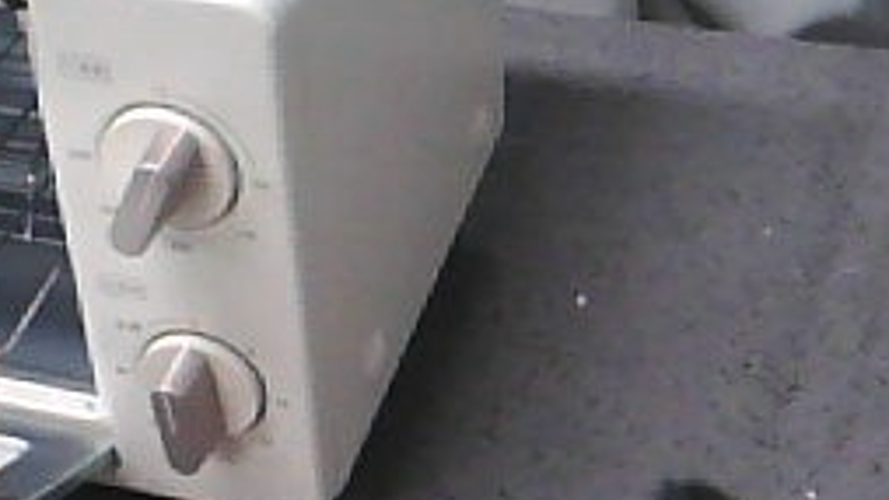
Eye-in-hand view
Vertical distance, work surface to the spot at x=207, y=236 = 13.2 centimetres
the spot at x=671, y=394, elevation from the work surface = 0.0 centimetres
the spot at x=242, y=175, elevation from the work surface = 15.4 centimetres
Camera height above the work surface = 39.7 centimetres
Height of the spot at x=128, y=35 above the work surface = 18.8 centimetres
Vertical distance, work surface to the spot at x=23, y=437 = 3.8 centimetres
